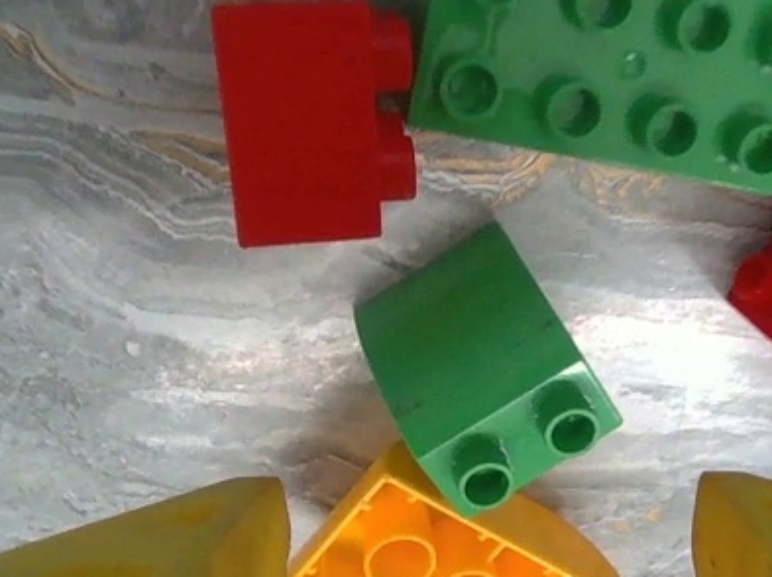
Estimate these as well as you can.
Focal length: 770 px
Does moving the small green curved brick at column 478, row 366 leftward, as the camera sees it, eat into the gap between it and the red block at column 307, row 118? Yes
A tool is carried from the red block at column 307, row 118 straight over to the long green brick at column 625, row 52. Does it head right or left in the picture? Right
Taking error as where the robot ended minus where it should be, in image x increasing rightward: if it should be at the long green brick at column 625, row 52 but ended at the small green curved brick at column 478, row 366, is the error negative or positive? Negative
